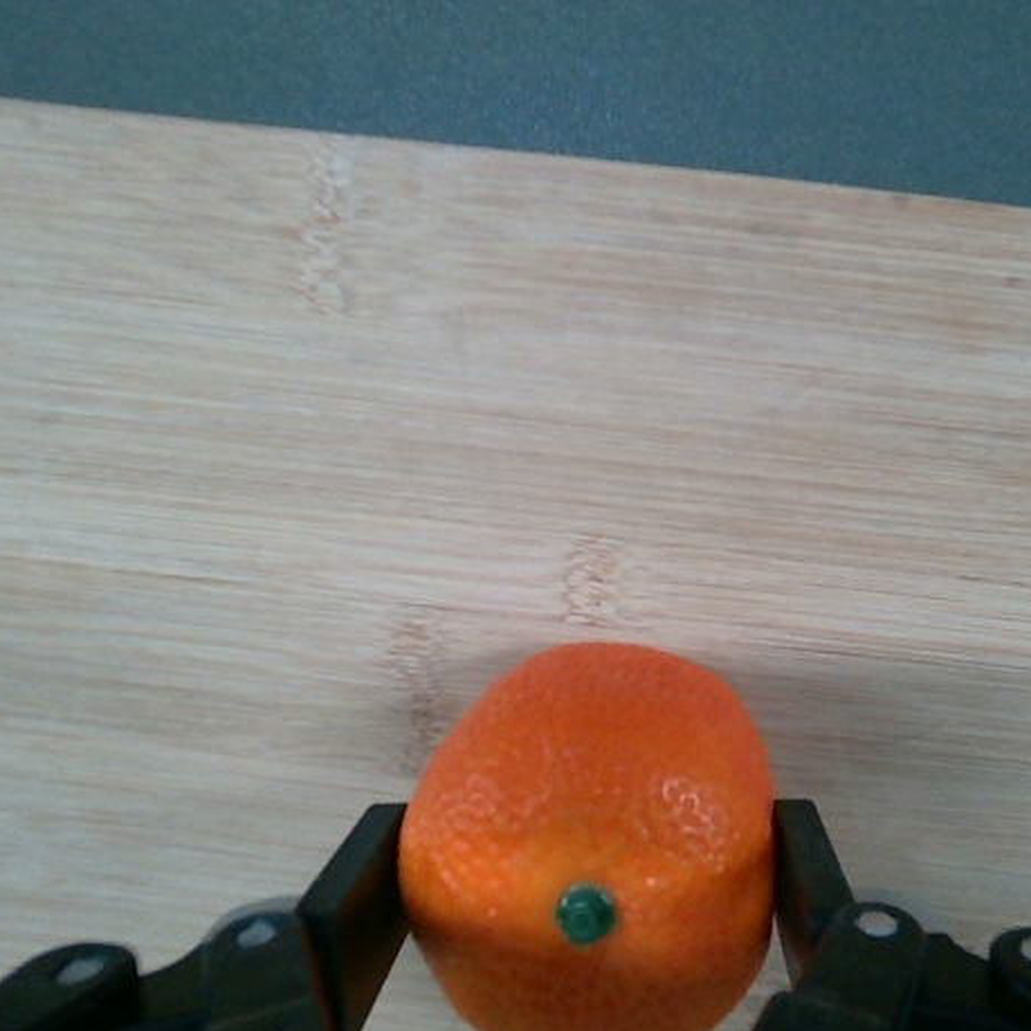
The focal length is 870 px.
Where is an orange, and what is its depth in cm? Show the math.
Location: (585, 859)
Edges: (400, 850), (771, 850)
Size in pixels = 771 - 400 = 371 px
Real size ≈ 5.8 cm
Distance = focal length · real size / size in pixels = 870 · 5.8 / 371 = 13.6 cm
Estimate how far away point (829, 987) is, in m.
0.096
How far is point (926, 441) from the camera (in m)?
0.173
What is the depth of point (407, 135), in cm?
17.6
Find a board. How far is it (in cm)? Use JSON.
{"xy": [315, 427], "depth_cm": 17.7}
